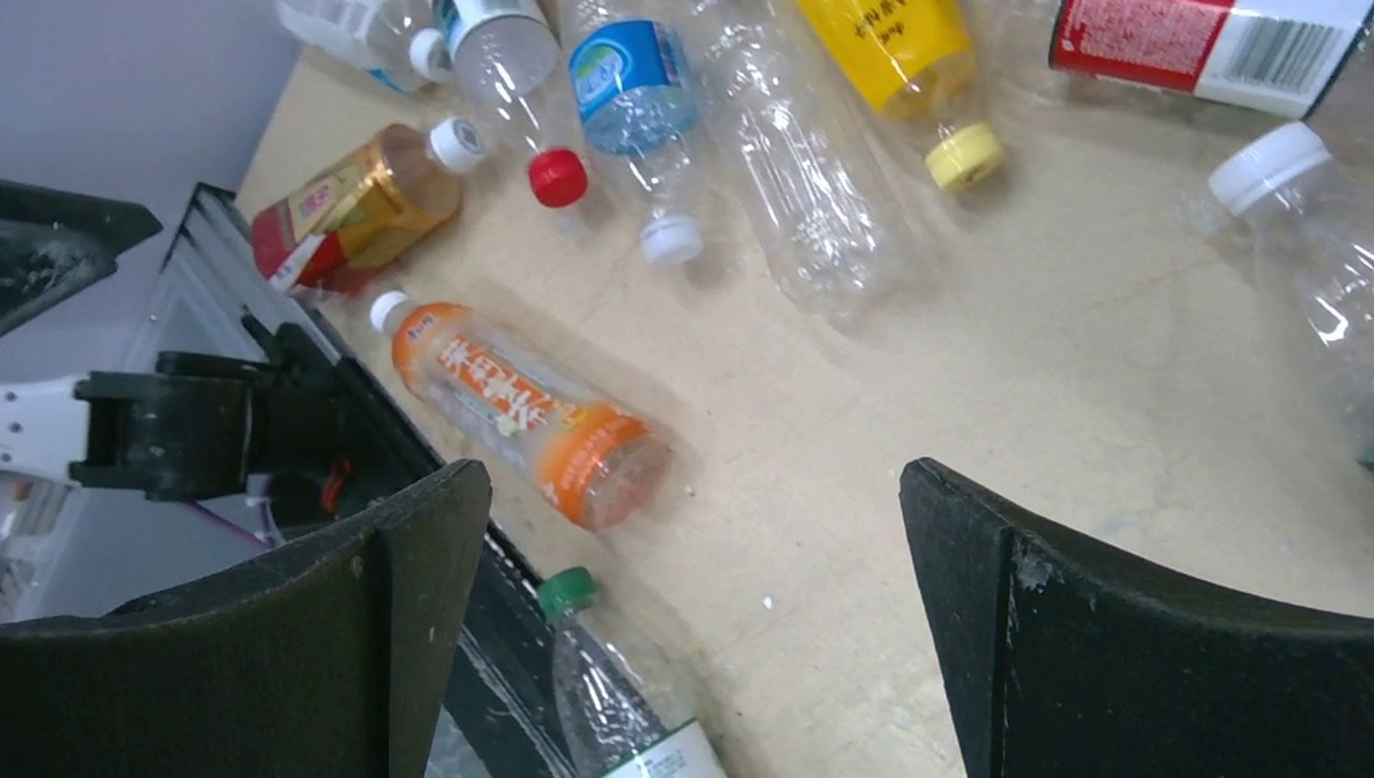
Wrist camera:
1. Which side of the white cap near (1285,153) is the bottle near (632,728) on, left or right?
left
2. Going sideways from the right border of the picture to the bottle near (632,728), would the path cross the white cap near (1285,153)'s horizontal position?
yes
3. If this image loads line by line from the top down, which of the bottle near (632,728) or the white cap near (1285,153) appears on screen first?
the white cap
